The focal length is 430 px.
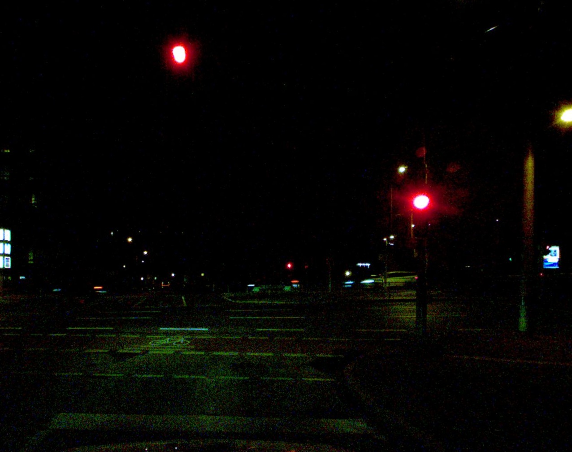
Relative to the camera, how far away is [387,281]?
124 ft

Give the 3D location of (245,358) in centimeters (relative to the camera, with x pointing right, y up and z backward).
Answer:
(-76, -252, -828)

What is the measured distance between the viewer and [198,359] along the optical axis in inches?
315

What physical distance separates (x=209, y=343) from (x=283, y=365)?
2828 millimetres

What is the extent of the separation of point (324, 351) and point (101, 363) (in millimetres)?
4723

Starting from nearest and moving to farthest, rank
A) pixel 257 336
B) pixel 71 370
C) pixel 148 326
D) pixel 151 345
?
1. pixel 71 370
2. pixel 151 345
3. pixel 257 336
4. pixel 148 326

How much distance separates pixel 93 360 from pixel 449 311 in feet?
50.2

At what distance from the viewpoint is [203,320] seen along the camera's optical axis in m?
15.4

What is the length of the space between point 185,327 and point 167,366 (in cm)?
580

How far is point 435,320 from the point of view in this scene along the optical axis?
16216mm

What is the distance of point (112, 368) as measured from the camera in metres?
6.86

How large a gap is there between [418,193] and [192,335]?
21.0 feet

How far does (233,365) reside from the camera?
299 inches

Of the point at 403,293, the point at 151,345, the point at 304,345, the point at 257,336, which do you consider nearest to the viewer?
the point at 151,345

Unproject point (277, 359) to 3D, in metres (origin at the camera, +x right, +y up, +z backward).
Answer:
(-0.15, -2.52, -8.32)

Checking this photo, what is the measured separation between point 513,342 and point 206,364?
672 centimetres

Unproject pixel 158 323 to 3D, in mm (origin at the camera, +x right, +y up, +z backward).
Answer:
(-4316, -3259, -14095)

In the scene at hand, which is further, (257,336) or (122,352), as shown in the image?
(257,336)

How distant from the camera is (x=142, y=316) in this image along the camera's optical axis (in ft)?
54.6

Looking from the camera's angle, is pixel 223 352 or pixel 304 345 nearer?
pixel 223 352

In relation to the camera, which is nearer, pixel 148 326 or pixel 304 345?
pixel 304 345

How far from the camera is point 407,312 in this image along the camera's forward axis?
18686mm

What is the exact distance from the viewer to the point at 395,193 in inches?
2102
